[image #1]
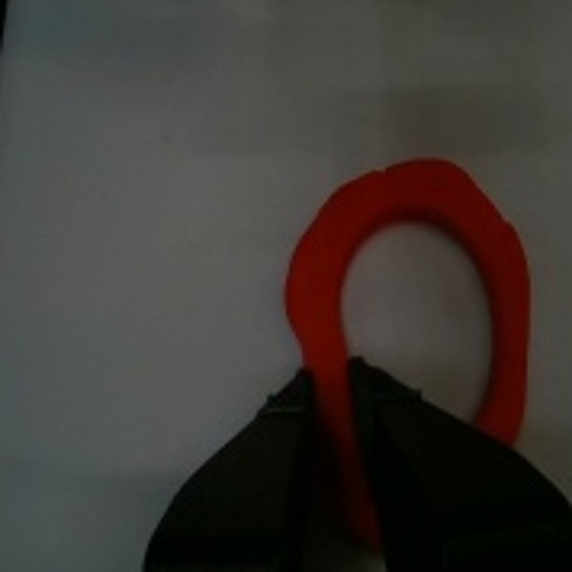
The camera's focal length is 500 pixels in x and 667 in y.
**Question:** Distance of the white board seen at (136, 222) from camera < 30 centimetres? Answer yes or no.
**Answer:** yes

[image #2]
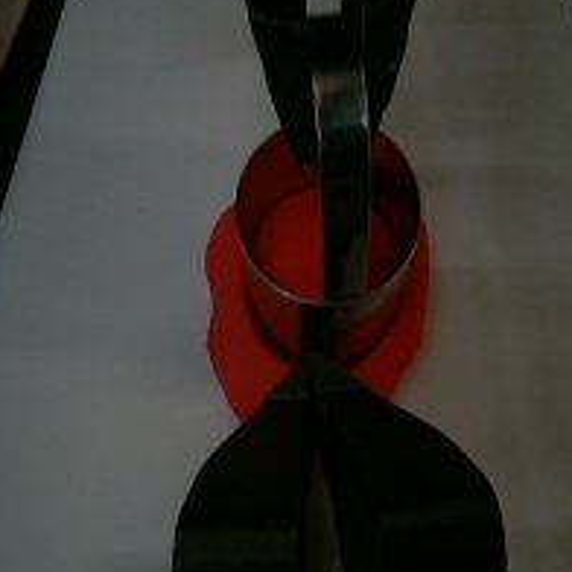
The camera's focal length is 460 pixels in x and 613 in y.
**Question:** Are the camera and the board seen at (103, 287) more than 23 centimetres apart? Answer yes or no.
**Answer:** no

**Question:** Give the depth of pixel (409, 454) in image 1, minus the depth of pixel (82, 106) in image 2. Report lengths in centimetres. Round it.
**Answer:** -13 centimetres

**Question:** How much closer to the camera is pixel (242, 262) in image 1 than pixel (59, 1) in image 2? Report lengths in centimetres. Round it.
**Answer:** 10 centimetres

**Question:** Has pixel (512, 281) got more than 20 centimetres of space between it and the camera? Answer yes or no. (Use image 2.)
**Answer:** no

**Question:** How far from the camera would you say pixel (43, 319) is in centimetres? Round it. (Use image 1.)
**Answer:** ~16 centimetres

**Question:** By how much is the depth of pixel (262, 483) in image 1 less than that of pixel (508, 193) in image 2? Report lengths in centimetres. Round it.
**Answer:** 10 centimetres

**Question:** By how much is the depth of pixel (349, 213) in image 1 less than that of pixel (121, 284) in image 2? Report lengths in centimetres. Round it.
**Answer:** 3 centimetres

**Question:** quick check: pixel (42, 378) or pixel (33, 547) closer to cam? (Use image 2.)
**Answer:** pixel (33, 547)

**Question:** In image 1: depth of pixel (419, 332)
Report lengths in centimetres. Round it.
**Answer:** ~15 centimetres

